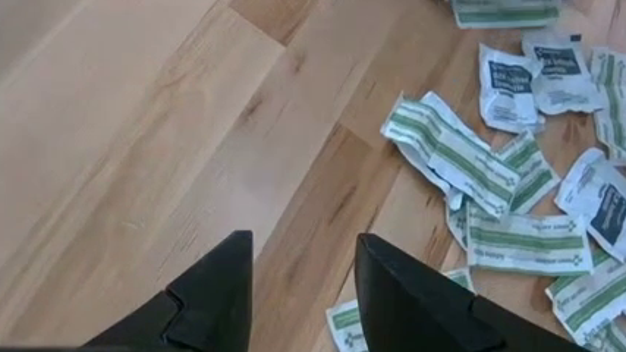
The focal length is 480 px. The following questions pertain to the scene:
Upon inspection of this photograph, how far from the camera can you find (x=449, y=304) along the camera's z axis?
7.4 cm

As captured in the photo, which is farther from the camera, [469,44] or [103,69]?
[469,44]

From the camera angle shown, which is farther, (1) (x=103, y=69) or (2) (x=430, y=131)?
(2) (x=430, y=131)

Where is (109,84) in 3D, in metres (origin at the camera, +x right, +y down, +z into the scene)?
(-0.096, -0.043, 0.214)

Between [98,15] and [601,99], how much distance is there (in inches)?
12.75

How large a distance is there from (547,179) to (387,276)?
0.252 metres

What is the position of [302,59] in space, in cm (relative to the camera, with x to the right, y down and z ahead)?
(-0.6, -6.3, 26.0)

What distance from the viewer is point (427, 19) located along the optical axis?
0.303m

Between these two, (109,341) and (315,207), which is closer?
(109,341)

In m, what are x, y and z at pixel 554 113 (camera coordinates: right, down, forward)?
(0.153, -0.040, 0.319)

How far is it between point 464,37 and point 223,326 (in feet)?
0.949

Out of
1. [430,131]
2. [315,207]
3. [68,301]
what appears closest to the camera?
[68,301]

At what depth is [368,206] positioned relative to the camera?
25.1cm

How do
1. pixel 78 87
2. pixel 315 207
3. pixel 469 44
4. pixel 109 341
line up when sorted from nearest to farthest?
pixel 109 341 < pixel 78 87 < pixel 315 207 < pixel 469 44

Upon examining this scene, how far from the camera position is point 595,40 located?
1.180 ft

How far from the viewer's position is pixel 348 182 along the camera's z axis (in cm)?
25.0

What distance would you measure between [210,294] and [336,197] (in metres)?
0.175

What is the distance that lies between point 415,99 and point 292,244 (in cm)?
11.6

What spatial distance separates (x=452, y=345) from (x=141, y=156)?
178 millimetres

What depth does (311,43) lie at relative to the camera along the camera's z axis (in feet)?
0.869

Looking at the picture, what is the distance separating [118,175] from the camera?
0.205 meters

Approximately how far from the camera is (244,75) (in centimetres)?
24.3

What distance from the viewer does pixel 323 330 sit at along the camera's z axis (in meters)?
0.224
